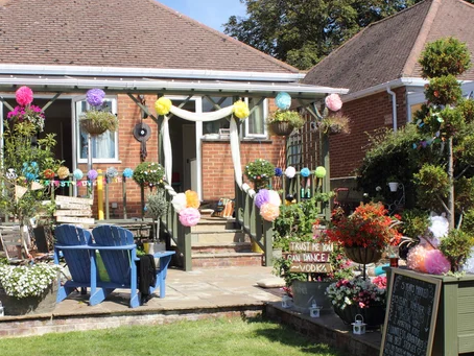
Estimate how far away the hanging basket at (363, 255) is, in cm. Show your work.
Edges: (344, 251), (383, 252)
Physical span ≈ 35.9 cm
Apparent span = √((383 − 344)² + (252 − 251)²) = 39 px
Focal length ≈ 630 px
Depth = focal length × physical span ÷ apparent span = 630 × 35.9 ÷ 39 = 579.9 cm
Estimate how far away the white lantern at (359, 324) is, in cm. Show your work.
Edges: (358, 314), (358, 335)
Physical span ≈ 19.2 cm
Apparent span = 335 − 314 = 21 px
Depth = focal length × physical span ÷ apparent span = 630 × 19.2 ÷ 21 = 576.0 cm
